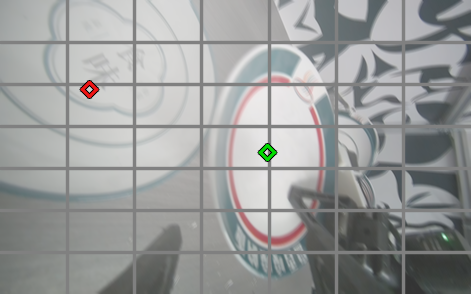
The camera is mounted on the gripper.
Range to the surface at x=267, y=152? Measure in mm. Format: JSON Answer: {"result_mm": 168}
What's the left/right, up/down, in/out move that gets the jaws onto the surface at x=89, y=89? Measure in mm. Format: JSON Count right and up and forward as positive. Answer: {"right_mm": -113, "up_mm": 65, "forward_mm": 66}
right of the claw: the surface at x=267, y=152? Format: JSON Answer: {"result": true}
